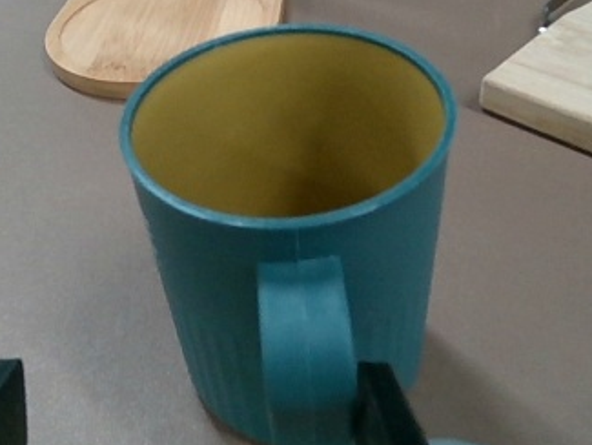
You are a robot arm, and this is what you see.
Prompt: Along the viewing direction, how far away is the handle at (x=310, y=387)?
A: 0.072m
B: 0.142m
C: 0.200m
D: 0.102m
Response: B

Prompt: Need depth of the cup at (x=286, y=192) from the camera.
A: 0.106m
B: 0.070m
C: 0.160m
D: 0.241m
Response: D

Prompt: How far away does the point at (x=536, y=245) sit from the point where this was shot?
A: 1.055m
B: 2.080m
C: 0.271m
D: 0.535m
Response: C

